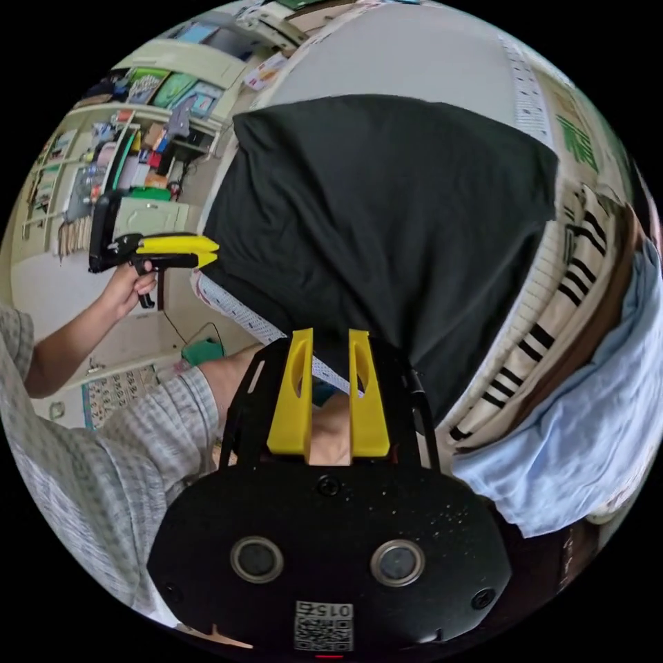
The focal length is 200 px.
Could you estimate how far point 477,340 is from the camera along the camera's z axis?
157 millimetres

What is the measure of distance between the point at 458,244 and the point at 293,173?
0.188 metres

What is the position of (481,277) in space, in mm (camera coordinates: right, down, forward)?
(127, -50, 132)

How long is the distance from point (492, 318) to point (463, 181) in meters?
0.128

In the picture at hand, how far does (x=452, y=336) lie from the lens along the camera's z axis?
6.36 inches

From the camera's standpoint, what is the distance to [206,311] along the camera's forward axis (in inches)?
55.76

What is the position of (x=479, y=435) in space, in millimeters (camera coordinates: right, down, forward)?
(167, 110, 164)

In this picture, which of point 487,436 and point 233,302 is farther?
point 233,302

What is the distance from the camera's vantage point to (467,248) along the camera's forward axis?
130 mm

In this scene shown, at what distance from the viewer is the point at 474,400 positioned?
0.575ft

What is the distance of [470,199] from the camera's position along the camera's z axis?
11.7cm

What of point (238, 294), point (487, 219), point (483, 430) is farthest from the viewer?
point (238, 294)

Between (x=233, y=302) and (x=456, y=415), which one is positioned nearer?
(x=456, y=415)

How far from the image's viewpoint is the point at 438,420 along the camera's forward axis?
184mm

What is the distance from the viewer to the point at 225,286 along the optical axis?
31.5cm

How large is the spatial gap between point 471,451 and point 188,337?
2.150 m

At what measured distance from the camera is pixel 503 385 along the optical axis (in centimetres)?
15.5

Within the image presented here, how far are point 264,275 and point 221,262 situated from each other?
0.407 feet

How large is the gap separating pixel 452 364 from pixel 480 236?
0.121 m

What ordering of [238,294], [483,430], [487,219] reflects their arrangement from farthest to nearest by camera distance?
[238,294], [483,430], [487,219]

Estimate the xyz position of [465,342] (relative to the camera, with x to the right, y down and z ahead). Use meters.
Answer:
(0.129, 0.005, 0.160)

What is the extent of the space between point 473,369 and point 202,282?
47.4cm

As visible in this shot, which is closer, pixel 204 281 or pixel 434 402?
pixel 434 402
